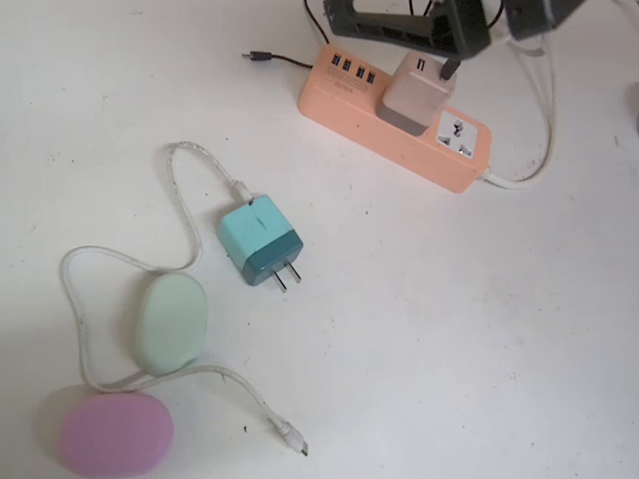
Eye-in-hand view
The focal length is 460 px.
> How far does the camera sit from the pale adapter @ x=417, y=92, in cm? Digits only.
32.3
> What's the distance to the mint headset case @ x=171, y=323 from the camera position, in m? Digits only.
0.267
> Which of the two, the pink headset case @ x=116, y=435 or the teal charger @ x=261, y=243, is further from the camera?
teal charger
